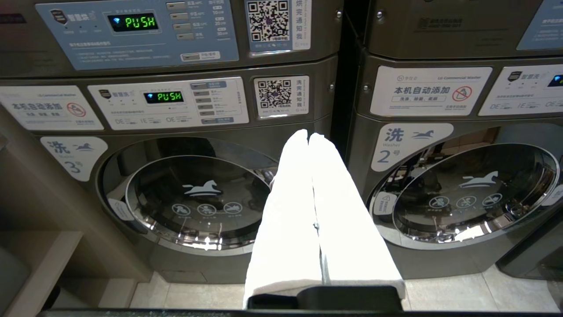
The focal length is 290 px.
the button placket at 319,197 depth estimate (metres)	Can't see any button placket.
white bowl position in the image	No white bowl in this image.
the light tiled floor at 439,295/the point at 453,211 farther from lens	light tiled floor at 439,295
